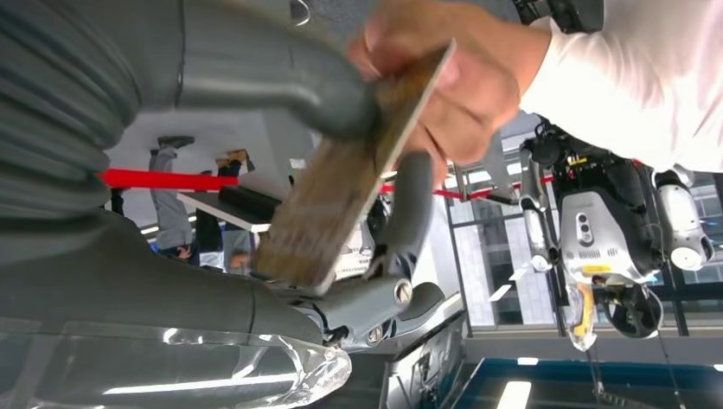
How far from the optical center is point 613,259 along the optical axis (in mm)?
1512

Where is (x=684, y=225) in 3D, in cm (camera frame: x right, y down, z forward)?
(119.2, 7.7, 136.0)

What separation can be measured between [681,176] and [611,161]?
10.34 inches

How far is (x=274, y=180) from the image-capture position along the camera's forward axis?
1.03 metres

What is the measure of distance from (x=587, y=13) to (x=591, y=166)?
966mm

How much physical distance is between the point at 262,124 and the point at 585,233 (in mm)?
1392

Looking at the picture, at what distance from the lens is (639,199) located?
1.53m

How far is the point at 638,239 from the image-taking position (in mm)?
1488

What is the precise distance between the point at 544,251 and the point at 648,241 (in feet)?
1.47

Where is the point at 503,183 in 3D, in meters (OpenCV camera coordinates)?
(1.370, -0.199, 3.581)

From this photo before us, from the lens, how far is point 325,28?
6.671ft

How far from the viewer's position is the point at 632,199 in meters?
1.53

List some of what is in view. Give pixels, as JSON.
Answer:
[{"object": "thin brown patterned card", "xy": [350, 181]}]

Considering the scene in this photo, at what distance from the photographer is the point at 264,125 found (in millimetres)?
1051

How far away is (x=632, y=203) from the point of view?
152.8cm
